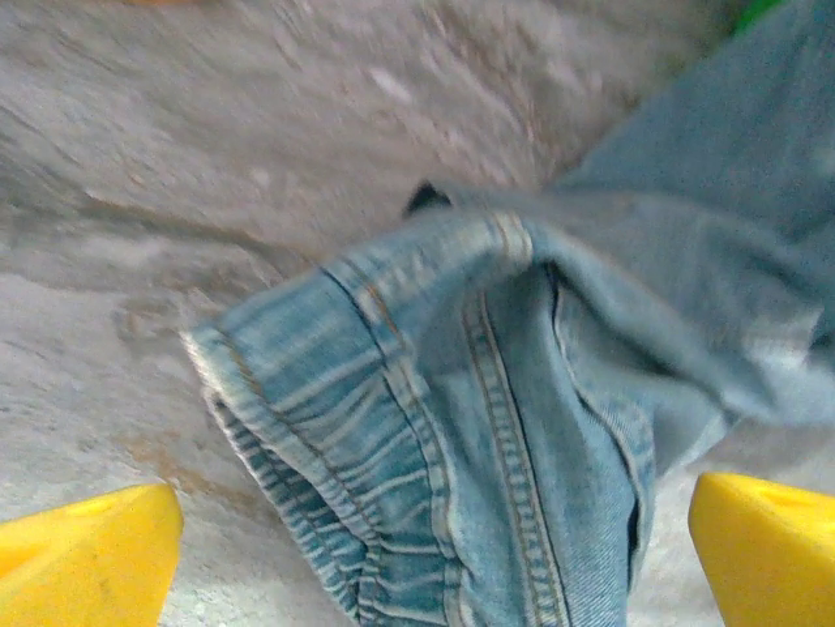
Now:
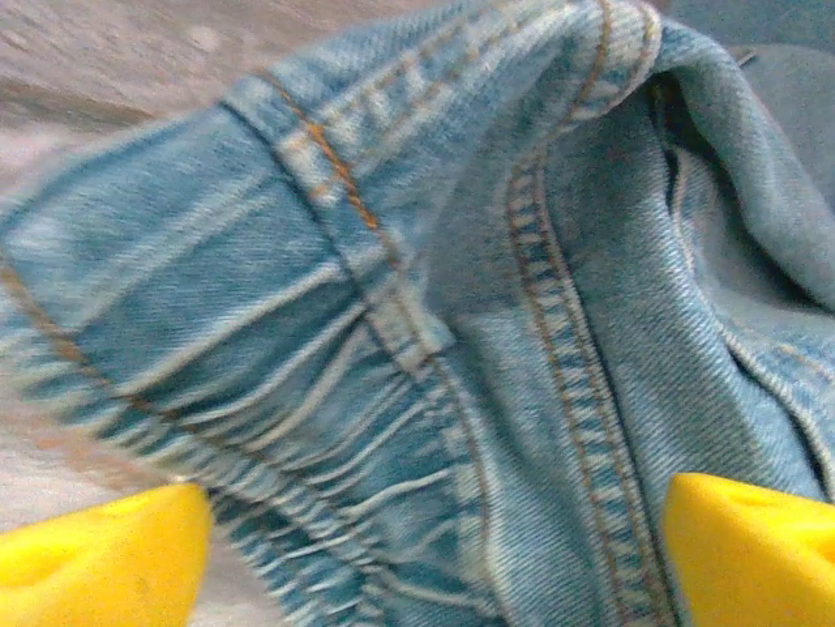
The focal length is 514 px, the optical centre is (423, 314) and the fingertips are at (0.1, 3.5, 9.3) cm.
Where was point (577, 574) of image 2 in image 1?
[500, 529]
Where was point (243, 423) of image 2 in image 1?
[318, 431]
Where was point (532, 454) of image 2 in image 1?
[474, 459]
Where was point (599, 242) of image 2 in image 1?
[515, 334]
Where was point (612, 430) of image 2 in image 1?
[520, 443]
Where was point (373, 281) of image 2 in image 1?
[392, 358]
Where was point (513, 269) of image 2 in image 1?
[467, 350]
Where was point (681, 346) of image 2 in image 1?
[553, 396]
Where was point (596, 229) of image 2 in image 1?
[514, 326]
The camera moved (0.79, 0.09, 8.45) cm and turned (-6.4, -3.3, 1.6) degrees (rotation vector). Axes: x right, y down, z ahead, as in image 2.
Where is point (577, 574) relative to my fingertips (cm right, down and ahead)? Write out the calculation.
Same point in image 1: (500, 529)
Lens distortion: small
Without the rotation = (500, 529) rotated by (6.4, 3.3, -1.6) degrees = (532, 464)
Disparity in y = 464 - 574 = -110 px
Pixels from centre = 464 - 314 = 150 px
Depth = (focal length * move down - pixels from centre * move ahead) / disparity = (514 * 0.09 - 150 * 8.45) / (-110) = (46.26 - 1267.5) / (-110) = -1221.24 / (-110) = 11.1 cm
Right of the camera = (x - centre x) * depth / focal length = (577 - 423) * 11.1 / 514 = 3.3 cm
Down from the camera = (y - centre y) * depth / focal length = (574 - 314) * 11.1 / 514 = 5.6 cm
From the fingertips = (right, down, depth) - fingertips = (3.3, 5.6, 11.1) - (0.1, 3.5, 9.3) = (3.2, 2.1, 1.8) cm
Between the fingers? no
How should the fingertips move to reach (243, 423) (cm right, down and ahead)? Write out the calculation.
Same point in image 1: (318, 431)
Lens distortion: small
Without the rotation = (318, 431) rotated by (6.4, 3.3, -1.6) degrees = (353, 373)
Disparity in x = 353 - 243 = 110 px
Pixels from centre = 353 - 423 = -70 px
Depth = (focal length * move right - pixels from centre * move ahead) / disparity = (514 * 0.79 - (-70) * 8.45) / 110 = (406.06 - (-591.5)) / 110 = 997.56 / 110 = 9.1 cm
Right of the camera = (x - centre x) * depth / focal length = (243 - 423) * 9.1 / 514 = -3.2 cm
Down from the camera = (y - centre y) * depth / focal length = (423 - 314) * 9.1 / 514 = 1.9 cm
From the fingertips = (right, down, depth) - fingertips = (-3.2, 1.9, 9.1) - (0.1, 3.5, 9.3) = (-3.3, -1.6, -0.2) cm
Between the fingers? maybe
